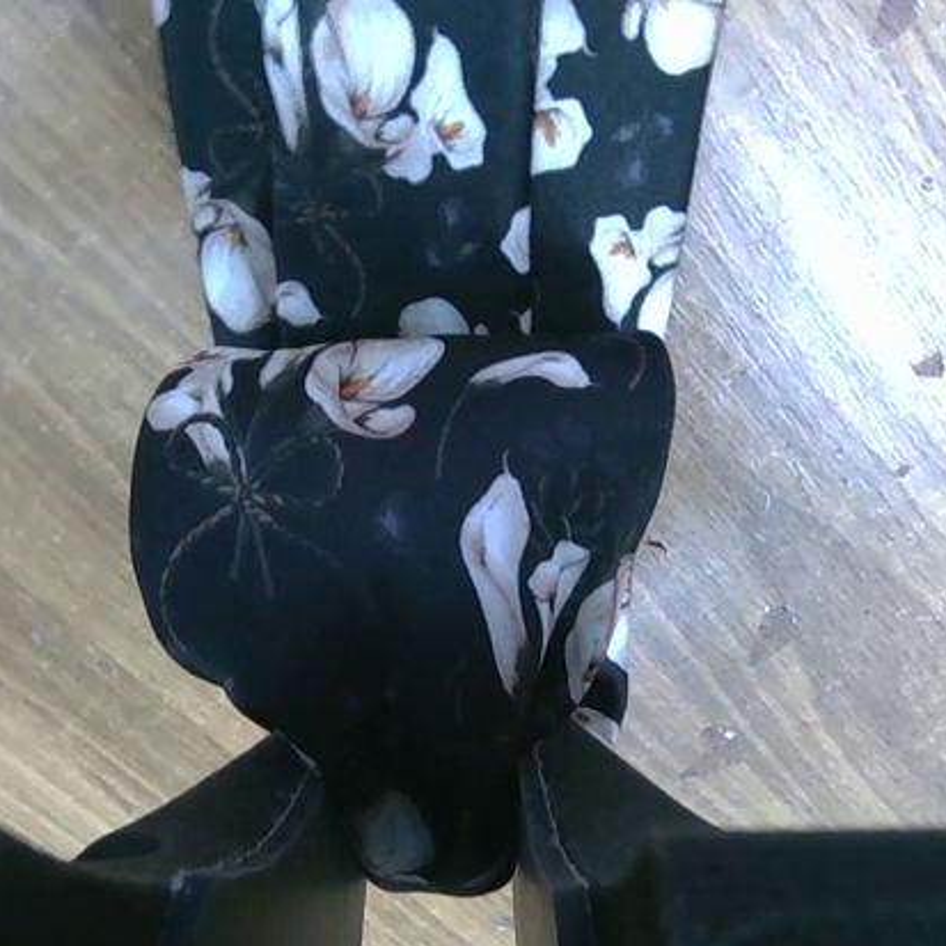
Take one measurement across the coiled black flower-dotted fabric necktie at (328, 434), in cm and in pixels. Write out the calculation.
Real size ≈ 5.7 cm
Edges: (144, 426), (668, 451)
Size in the image = √((668 − 144)² + (451 − 426)²) = 525 px
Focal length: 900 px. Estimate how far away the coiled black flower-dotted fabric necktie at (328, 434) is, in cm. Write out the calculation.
Depth = focal length × real size / size in the image = 900 × 5.7 / 525 = 9.8 cm
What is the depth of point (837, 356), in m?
0.129
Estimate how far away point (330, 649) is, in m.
0.092
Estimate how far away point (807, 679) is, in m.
0.158
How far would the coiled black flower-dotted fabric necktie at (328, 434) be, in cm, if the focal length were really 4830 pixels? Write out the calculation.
Depth = focal length × real size / size in the image = 4830 × 5.7 / 525 = 52.4 cm
